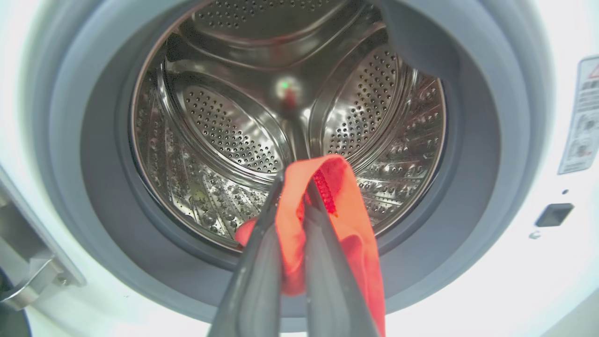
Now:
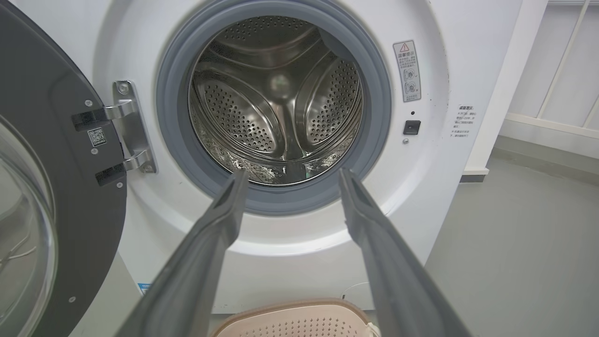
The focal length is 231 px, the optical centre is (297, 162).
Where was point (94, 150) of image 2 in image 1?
out of view
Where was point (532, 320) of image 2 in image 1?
out of view
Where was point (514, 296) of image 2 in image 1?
out of view
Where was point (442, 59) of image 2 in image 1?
out of view
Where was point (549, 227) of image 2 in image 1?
out of view
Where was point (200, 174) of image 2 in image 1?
[158, 286]
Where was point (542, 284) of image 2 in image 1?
out of view
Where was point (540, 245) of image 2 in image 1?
out of view
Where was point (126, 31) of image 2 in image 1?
out of view
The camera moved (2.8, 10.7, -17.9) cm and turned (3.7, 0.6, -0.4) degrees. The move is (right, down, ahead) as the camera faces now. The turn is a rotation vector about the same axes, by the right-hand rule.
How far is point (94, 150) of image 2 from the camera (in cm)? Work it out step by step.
Match in image 1: out of view, so can't triangulate
Depth by eye ≈ 27.8 cm
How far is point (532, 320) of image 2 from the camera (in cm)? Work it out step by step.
Match in image 1: out of view, so can't triangulate
Depth by eye ≈ 53.5 cm
